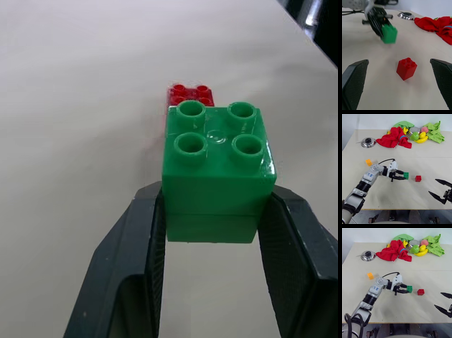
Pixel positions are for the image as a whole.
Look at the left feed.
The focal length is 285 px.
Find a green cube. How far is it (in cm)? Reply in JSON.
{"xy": [216, 169], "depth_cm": 8.3}
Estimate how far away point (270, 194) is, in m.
0.09
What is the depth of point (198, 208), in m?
0.09
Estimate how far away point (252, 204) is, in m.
0.09
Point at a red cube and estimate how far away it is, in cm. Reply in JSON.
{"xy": [191, 94], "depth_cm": 21.4}
